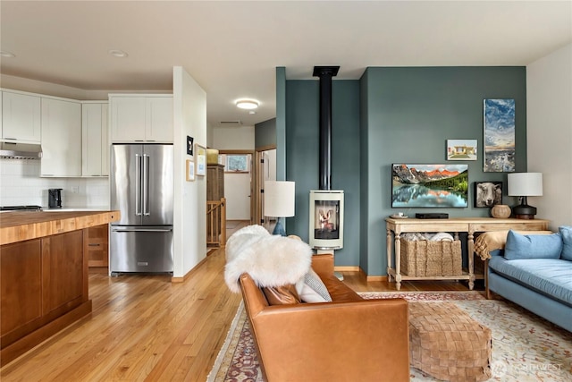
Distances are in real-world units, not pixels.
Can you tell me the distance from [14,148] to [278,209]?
364 centimetres

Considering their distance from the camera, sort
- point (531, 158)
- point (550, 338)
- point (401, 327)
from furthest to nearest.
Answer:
point (531, 158)
point (550, 338)
point (401, 327)

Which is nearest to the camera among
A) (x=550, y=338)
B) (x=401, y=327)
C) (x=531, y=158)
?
(x=401, y=327)

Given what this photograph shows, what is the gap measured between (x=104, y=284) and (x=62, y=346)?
5.19 feet

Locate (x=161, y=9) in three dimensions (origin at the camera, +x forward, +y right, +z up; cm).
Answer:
(260, -107, 155)

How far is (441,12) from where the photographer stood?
2664 mm

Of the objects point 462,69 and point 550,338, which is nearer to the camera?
point 550,338

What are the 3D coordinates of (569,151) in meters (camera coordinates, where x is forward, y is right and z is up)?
(3.28, 3.07, 0.42)

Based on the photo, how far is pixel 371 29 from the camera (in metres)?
2.94

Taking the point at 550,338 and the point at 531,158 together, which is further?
the point at 531,158

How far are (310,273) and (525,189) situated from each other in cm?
311

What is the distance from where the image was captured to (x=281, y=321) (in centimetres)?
142

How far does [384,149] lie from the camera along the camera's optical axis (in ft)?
12.8

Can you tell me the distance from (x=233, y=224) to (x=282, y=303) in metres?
7.63

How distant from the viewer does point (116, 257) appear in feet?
13.5

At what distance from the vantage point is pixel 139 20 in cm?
277

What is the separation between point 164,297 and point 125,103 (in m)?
2.64

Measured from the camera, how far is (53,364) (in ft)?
6.68

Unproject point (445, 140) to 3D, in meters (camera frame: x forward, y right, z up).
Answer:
(3.89, 2.04, 0.64)

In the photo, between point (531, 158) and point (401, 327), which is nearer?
point (401, 327)

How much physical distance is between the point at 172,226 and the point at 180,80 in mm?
1907

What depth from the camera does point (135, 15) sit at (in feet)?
8.86

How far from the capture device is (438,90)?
12.8 ft
